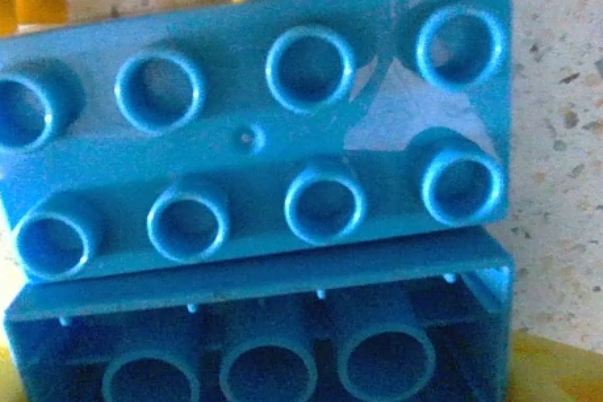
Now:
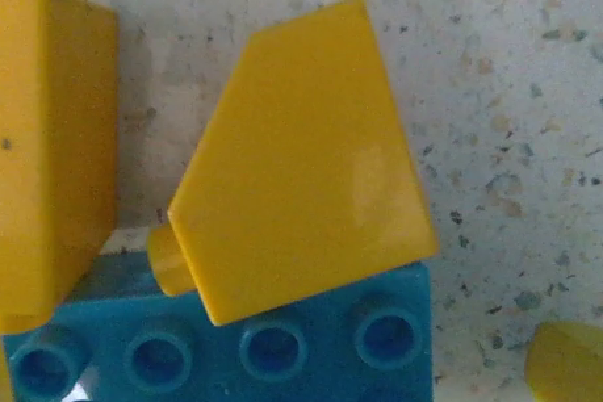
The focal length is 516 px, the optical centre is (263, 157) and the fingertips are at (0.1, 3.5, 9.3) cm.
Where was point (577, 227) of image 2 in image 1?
out of view
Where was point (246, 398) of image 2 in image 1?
[278, 144]
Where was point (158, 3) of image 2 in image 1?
out of view
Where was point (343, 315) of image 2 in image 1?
[401, 21]
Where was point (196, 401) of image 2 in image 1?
[213, 152]
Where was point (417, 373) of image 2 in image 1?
[494, 97]
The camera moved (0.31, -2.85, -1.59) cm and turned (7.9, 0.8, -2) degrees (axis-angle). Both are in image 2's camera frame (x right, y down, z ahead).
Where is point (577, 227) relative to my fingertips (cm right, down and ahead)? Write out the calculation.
Same point in image 1: out of view, so can't triangulate
Estimated depth ~ 9.4 cm
Right of the camera = (x - centre x) * depth / focal length = (577 - 263) * 9.4 / 516 = 5.7 cm
Down from the camera = (y - centre y) * depth / focal length = (227 - 157) * 9.4 / 516 = 1.3 cm
Offset = (right, down, depth) - fingertips = (5.7, 1.3, 9.4) - (0.1, 3.5, 9.3) = (5.6, -2.2, 0.1) cm
If I closed now, would that point be between the fingertips? no
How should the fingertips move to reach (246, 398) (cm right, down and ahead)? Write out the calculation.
Same point in image 1: (278, 144)
Lens distortion: small
Without the rotation = (278, 144) rotated by (-7.9, -0.8, 2) degrees = (270, 216)
Parallax in y = 216 - 398 = -182 px
Pixels from centre = 216 - 157 = 59 px
Depth = (focal length * move down - pixels from centre * move ahead) / parallax = (516 * (-2.85) - 59 * (-1.59)) / (-182) = (-1470.6 - (-93.81)) / (-182) = -1376.79 / (-182) = 7.6 cm
Right of the camera = (x - centre x) * depth / focal length = (246 - 263) * 7.6 / 516 = -0.3 cm
Down from the camera = (y - centre y) * depth / focal length = (398 - 157) * 7.6 / 516 = 3.5 cm
Offset = (right, down, depth) - fingertips = (-0.3, 3.5, 7.6) - (0.1, 3.5, 9.3) = (-0.4, 0.0, -1.7) cm
If I closed now, would that point be between the fingertips? yes
